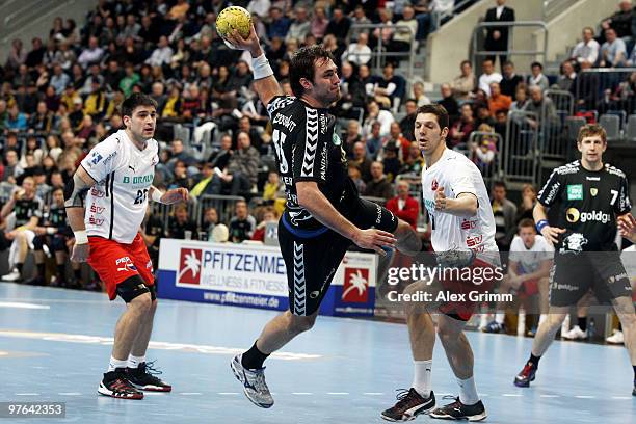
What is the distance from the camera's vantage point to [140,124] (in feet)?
29.5

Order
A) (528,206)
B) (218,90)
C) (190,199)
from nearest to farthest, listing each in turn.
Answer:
(528,206)
(190,199)
(218,90)

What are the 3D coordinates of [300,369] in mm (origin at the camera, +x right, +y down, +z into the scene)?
(-156, 1435, 10648)

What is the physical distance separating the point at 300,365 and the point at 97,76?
19.4 meters

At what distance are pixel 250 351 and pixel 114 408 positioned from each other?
984 mm

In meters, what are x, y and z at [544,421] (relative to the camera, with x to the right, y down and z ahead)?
(1.60, 1.49, 8.29)

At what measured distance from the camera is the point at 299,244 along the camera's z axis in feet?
25.0

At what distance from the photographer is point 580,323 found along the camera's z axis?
51.8 ft

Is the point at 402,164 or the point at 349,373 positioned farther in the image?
the point at 402,164

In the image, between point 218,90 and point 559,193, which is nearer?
point 559,193

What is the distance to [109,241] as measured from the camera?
887 centimetres

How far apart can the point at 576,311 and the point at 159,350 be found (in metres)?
6.40

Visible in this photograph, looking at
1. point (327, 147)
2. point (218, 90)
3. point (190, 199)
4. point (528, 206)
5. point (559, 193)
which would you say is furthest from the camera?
point (218, 90)

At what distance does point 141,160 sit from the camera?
905cm

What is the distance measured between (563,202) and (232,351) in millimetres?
3689

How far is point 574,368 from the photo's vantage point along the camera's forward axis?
12.0m

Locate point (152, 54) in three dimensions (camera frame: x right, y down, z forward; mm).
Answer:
(-4129, -3922, 29094)

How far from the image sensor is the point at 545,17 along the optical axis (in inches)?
925

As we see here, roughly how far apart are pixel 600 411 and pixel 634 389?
3.64ft

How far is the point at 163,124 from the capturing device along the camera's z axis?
2505 centimetres

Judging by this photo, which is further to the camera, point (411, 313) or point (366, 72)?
point (366, 72)

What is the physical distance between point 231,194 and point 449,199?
1372 cm

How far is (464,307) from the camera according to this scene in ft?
26.3
